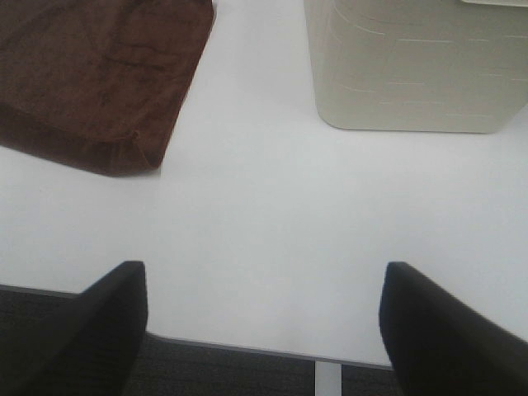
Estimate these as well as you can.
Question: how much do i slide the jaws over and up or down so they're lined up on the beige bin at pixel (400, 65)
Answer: The offset is 12.2 cm to the right and 4.0 cm up.

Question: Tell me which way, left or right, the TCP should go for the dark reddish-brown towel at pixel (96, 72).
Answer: It's left for the dark reddish-brown towel at pixel (96, 72).

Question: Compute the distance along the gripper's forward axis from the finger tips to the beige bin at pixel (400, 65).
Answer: 26.4 cm forward.

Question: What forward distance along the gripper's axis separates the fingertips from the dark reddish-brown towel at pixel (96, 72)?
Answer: 38.9 cm along the approach axis.

